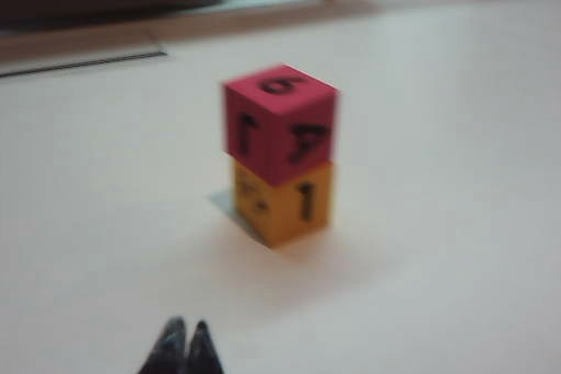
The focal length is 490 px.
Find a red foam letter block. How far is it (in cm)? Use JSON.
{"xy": [278, 115], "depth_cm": 27.3}
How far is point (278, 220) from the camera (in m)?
0.32
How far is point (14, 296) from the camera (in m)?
0.29
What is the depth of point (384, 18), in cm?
73.8
